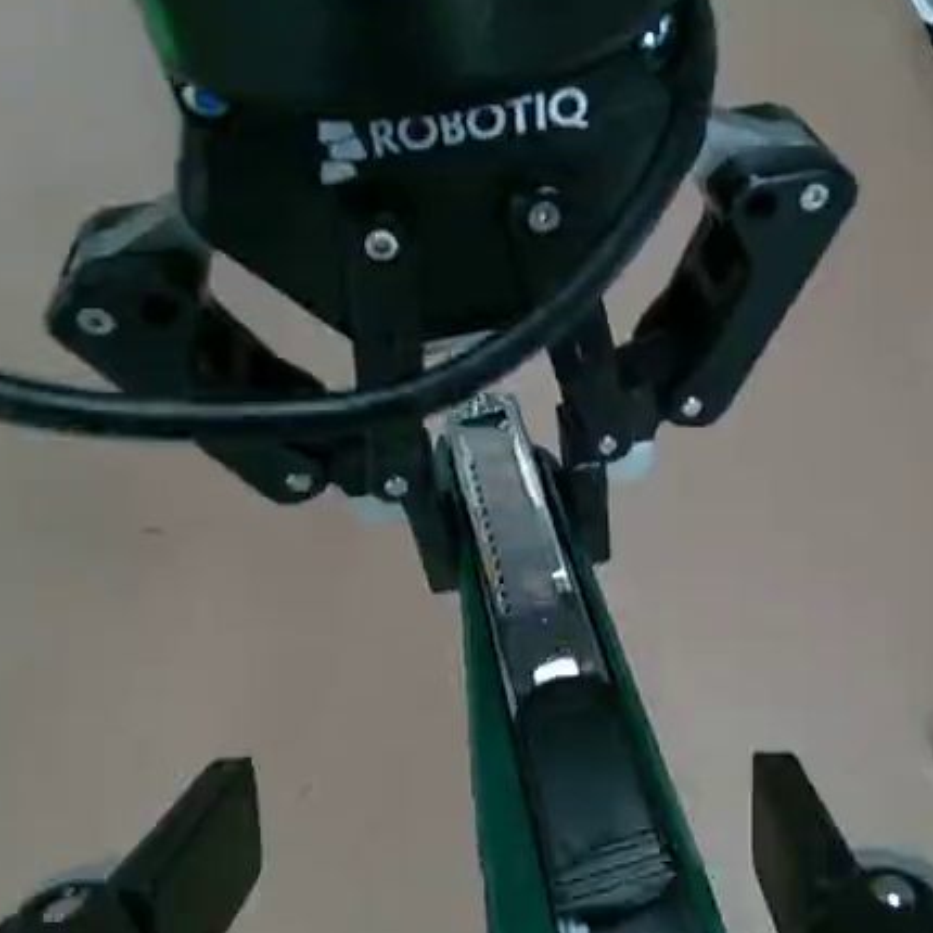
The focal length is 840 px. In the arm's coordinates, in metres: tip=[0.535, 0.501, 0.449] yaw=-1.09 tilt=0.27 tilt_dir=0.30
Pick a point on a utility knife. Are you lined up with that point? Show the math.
Utility knife: pixel (552, 745)
Where the gripper would land: (512, 760)
Error right in the picture: about 0.006 m
Error up in the picture: about 0.008 m
Picture right, in the arm's axes = (cos(yaw), sin(yaw)) = (cos(-1.09), sin(-1.09)) = (0.462, -0.887)
Picture up, in the arm's axes = (-sin(yaw), cos(yaw)) = (0.887, 0.462)
Move = error right * picture right + error up * picture up = 0.006 * (0.462, -0.887) + 0.008 * (0.887, 0.462) = (0.010, -0.002) m
New position = tip + move = (0.535, 0.501) + (0.010, -0.002) = (0.545, 0.499) m
Distance to move = sqrt(0.010^2 + (-0.002)^2) = 0.010 m
Lined up (within 0.02 m)? 0.010 < 0.02, so yes
